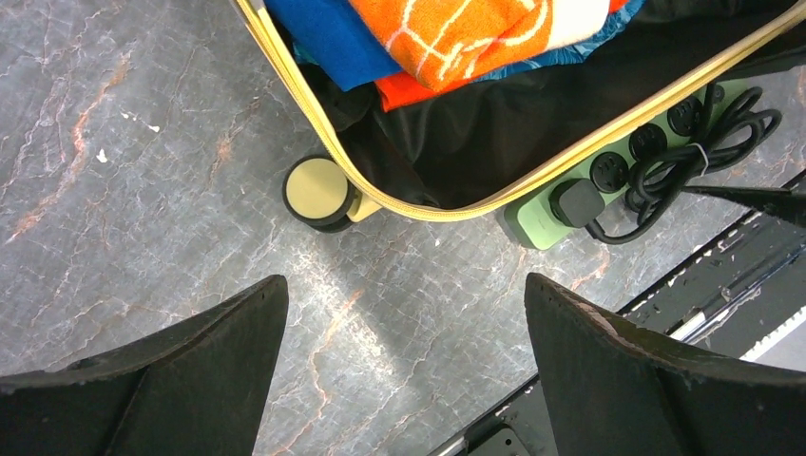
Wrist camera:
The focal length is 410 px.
Input: If I pad the canvas so the green power strip ends up centred, which side needs the extra padding, right or left?
Output: Right
Input: Camera's view: is leftward or rightward the way to push the caster wheel so it ends up touching the green power strip?
Output: Rightward
Input: From the camera's view, to which side is the gripper displaced from the caster wheel, left or right?
Output: Right
